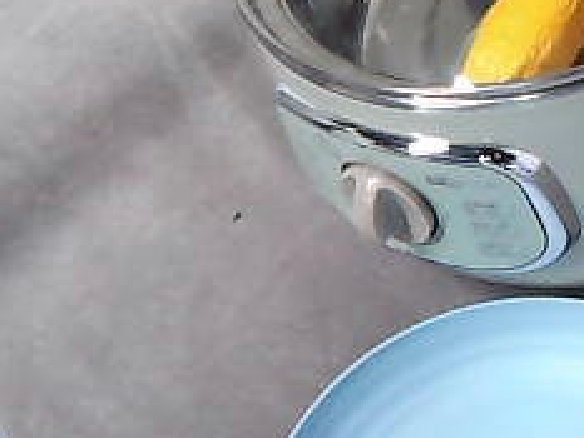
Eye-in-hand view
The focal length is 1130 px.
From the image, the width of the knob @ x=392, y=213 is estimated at 4 cm.
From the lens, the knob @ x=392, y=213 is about 40 cm away.
